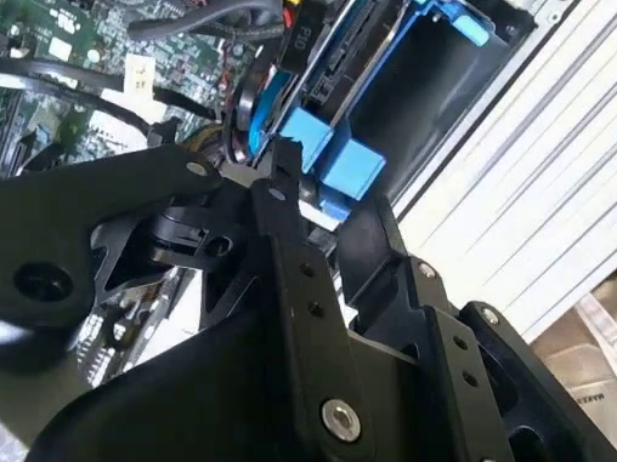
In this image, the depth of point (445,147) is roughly 21.6 cm.
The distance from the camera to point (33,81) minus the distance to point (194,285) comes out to -5.5 cm.
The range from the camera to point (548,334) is 69.0 cm.
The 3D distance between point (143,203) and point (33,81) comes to 16.0 cm.
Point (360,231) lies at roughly 14.5 cm from the camera.
